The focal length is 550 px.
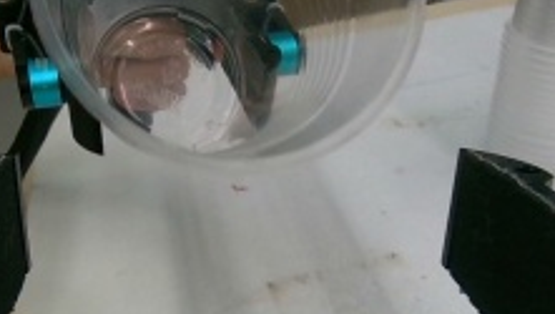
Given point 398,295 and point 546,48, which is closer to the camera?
point 398,295

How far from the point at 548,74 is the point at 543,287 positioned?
27.2 centimetres

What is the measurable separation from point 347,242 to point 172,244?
4.04 inches

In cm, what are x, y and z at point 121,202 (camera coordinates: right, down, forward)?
(-10.7, 3.1, 36.2)

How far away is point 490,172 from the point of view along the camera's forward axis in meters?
0.096

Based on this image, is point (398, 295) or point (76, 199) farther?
point (76, 199)

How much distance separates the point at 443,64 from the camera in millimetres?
519

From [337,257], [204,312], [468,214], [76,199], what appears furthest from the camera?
[76,199]

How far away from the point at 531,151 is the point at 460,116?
90 mm

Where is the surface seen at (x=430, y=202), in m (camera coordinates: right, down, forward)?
(0.090, 0.027, 0.352)

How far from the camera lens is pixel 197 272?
30.5cm

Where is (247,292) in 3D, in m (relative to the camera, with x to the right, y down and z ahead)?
(-0.017, 0.072, 0.292)

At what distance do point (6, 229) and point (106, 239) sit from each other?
259 mm

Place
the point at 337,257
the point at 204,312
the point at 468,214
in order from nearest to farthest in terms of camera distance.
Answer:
the point at 468,214 < the point at 204,312 < the point at 337,257

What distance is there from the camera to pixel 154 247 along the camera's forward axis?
324 millimetres

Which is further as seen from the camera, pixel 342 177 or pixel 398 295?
pixel 342 177

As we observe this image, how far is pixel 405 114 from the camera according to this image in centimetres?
44.4

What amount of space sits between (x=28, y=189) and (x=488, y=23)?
471 mm

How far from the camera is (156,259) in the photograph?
314 mm

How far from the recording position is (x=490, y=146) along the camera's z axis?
1.258 feet

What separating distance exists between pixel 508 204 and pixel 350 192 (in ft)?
0.890

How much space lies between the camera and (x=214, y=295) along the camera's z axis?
291 millimetres

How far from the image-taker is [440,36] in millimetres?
570
